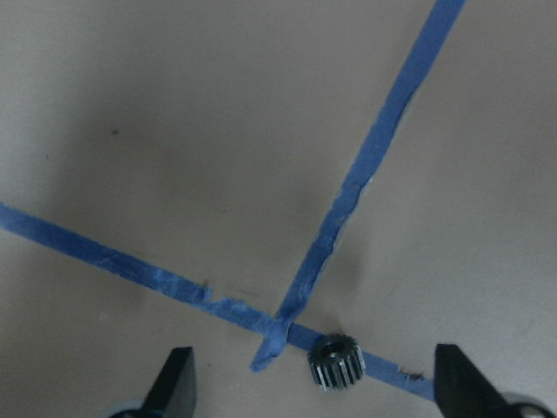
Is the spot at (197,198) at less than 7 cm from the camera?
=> no
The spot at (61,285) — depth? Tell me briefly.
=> Its depth is about 16.5 cm.
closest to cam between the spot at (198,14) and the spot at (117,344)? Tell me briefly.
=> The nearer one is the spot at (198,14).
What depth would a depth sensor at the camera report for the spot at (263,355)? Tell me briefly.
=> The depth is 17.5 cm.
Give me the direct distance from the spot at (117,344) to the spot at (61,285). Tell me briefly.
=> Around 3.4 cm, point to point.
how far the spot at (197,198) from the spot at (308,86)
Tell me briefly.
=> approx 6.1 cm
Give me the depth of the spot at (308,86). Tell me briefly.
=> Approximately 15.3 cm.
